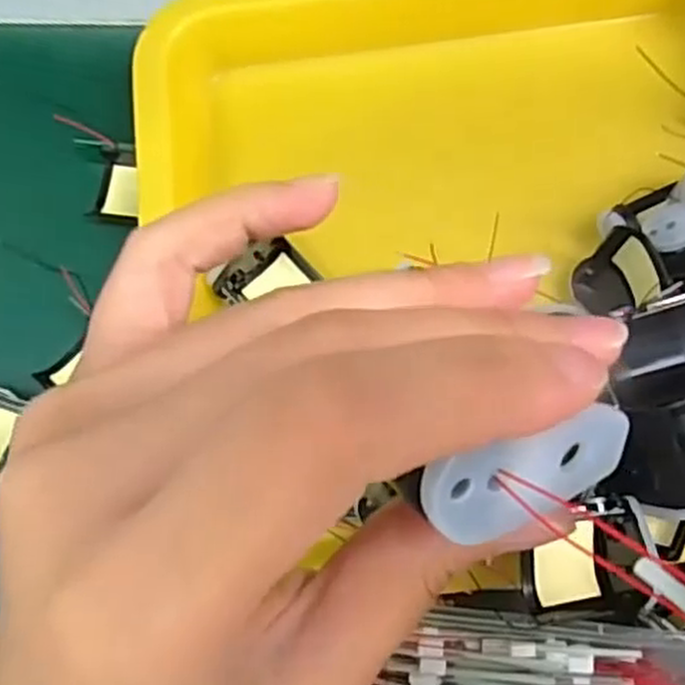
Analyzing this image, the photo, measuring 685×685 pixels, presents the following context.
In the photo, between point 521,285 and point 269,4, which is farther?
point 269,4

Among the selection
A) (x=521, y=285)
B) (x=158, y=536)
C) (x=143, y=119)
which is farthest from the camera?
(x=143, y=119)

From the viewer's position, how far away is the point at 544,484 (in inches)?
4.37

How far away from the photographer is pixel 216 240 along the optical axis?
141 millimetres

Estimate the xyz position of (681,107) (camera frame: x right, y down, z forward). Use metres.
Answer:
(0.151, -0.105, 0.333)

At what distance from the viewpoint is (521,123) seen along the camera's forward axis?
328 mm

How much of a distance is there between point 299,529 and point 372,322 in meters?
0.03

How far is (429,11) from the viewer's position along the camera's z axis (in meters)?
0.33

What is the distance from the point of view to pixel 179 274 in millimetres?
141

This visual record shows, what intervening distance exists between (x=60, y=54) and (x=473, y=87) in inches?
10.66

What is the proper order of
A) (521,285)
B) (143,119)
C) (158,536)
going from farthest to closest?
(143,119), (521,285), (158,536)

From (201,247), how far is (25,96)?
0.39m

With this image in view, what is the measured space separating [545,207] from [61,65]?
313mm

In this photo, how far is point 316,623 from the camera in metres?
0.12

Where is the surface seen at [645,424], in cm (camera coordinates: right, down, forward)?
(9.5, 2.6, 23.7)

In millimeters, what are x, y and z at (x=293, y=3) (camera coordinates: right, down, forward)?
(-21, -147, 335)

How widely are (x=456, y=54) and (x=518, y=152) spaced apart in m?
0.05

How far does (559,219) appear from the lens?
1.062ft

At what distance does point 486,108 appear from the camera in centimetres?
33.3

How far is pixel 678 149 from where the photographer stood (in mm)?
329

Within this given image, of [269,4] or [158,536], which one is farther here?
[269,4]
